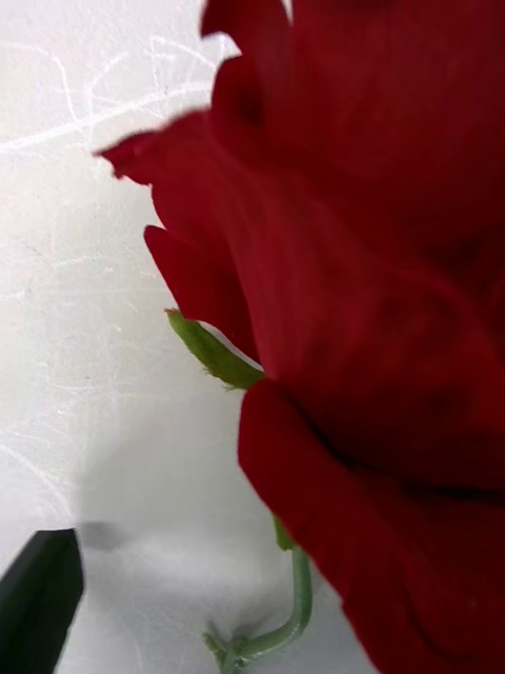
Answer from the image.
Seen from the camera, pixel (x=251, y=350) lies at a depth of 0.094 m.
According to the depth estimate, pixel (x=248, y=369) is 0.096 m from the camera.
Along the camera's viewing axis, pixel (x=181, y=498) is 0.107 m out.
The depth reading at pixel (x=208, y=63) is 0.088 m.
